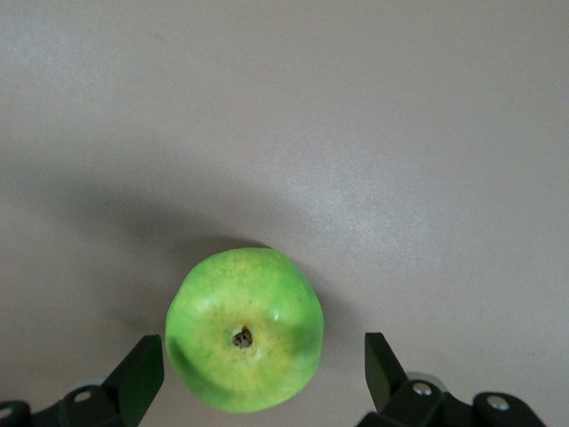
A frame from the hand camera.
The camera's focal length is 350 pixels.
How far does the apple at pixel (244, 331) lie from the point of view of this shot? 14.3 cm, roughly.
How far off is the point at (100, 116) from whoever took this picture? 20.3 cm or so.
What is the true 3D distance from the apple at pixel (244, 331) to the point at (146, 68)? Close to 16.2 cm.
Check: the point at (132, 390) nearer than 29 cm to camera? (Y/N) Y
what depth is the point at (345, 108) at Approximately 20.9 cm.
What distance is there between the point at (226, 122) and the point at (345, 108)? Best guess: 7.3 cm.
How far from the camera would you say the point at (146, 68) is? It's 20.3 cm away.
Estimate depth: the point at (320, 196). That's 20.9 cm.
